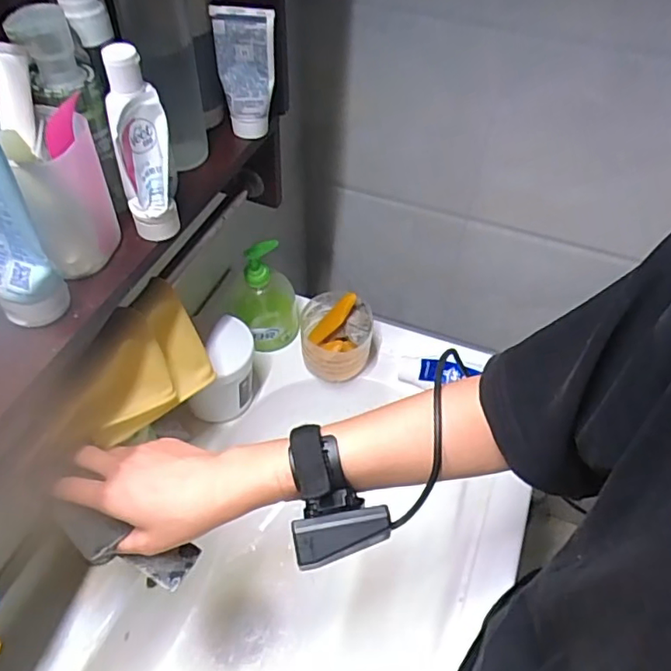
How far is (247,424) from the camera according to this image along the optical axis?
0.724m

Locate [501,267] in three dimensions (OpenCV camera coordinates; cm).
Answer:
(29.4, -12.0, 101.8)

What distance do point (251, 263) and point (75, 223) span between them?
0.292 metres

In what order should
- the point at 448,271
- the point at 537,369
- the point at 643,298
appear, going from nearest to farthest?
1. the point at 643,298
2. the point at 537,369
3. the point at 448,271

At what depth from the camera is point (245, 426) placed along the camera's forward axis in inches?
28.42

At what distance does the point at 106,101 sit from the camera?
408 millimetres

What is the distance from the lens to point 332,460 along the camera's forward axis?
0.401 meters

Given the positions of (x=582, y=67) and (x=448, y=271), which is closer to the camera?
(x=582, y=67)

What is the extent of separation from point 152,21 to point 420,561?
0.583 metres

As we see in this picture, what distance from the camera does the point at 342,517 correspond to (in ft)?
1.321

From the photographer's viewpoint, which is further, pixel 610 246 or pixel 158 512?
pixel 610 246

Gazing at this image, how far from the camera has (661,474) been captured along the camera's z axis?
0.254 meters

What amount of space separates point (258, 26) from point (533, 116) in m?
0.517

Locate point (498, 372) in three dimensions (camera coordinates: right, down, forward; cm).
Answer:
(11.1, 2.5, 39.1)

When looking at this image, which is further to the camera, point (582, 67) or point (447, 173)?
point (447, 173)

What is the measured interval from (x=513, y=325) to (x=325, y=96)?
0.551 metres

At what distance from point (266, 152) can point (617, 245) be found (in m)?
0.548

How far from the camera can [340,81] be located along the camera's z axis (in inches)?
31.75

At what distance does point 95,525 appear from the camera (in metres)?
0.436

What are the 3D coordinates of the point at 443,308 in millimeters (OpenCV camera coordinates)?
(211, -52, 1119)

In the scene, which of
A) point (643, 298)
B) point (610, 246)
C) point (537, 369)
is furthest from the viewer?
point (610, 246)

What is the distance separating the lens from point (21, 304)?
37.4cm

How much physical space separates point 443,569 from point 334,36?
67.4 cm
